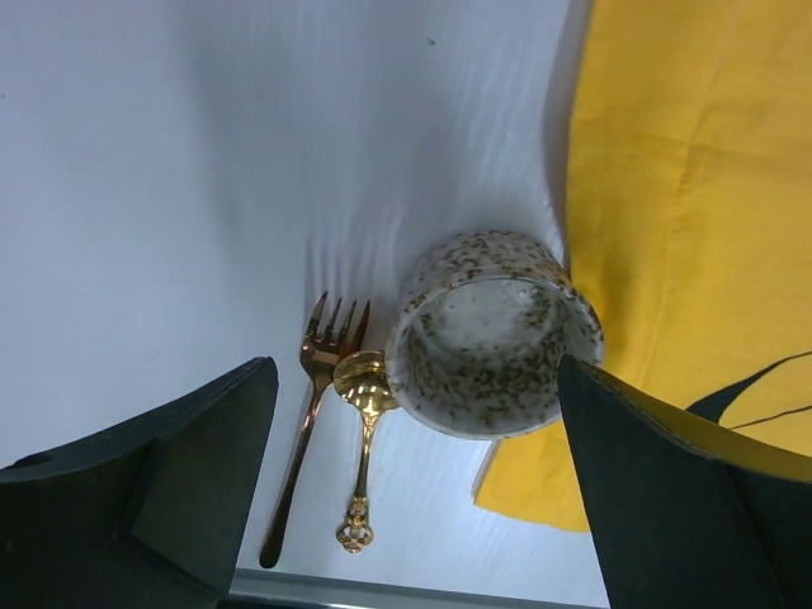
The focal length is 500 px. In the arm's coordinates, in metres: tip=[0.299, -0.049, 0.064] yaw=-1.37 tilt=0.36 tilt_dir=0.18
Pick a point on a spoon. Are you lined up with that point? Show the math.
Spoon: pixel (359, 377)
Going straight down, the gripper lands at: (415, 338)
Offset right in the picture ≈ -0.023 m
Offset up in the picture ≈ -0.036 m
Picture right, in the arm's axes = (cos(yaw), sin(yaw)) = (cos(-1.37), sin(-1.37)) = (0.199, -0.980)
Picture up, in the arm's axes = (-sin(yaw), cos(yaw)) = (0.980, 0.199)
Move = offset right · picture right + offset up · picture up = -0.023 · (0.199, -0.980) + (-0.036) · (0.980, 0.199) = (-0.040, 0.015) m
Target = tip + move = (0.299, -0.049) + (-0.040, 0.015) = (0.259, -0.034) m
Distance to move = √((-0.040)² + 0.015²) = 0.043 m
Lined up (within 0.02 m)? 0.043 ≥ 0.02, so no
